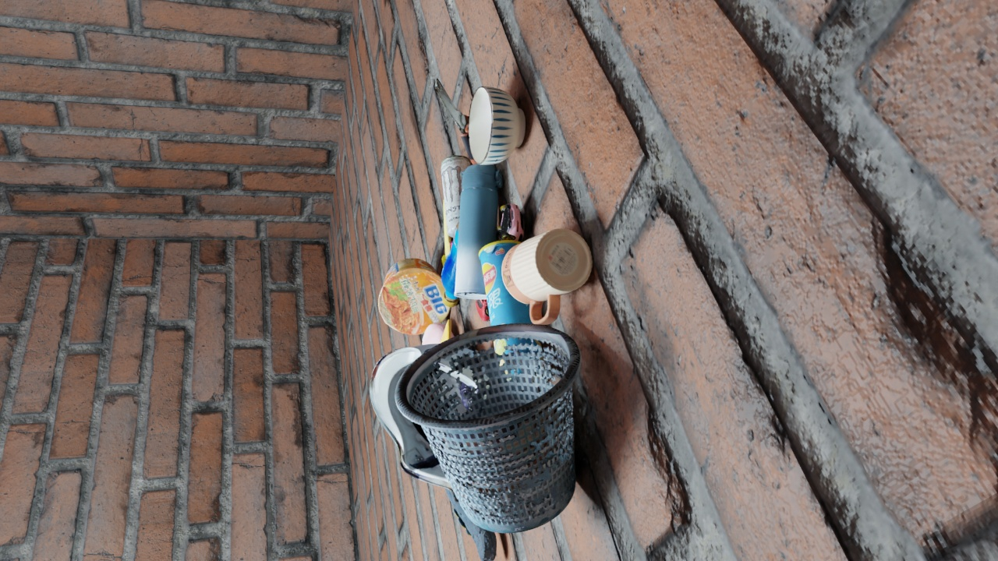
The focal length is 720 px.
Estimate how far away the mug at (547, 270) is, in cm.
90.0
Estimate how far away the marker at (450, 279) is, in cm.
146.1
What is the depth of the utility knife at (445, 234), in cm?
148.7
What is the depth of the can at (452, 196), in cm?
131.7
